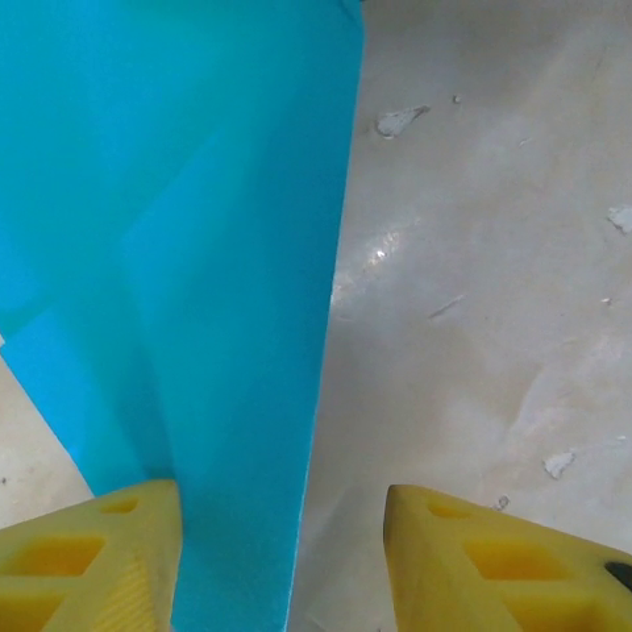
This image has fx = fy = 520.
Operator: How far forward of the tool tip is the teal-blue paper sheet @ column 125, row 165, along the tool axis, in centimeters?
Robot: 4.7 centimeters
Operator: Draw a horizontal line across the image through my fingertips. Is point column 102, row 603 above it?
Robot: no
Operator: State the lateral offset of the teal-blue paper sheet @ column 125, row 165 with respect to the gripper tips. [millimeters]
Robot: 35 millimeters left
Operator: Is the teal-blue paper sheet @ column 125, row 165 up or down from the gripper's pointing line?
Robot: up
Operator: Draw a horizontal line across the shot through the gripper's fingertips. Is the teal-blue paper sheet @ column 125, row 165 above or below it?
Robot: above
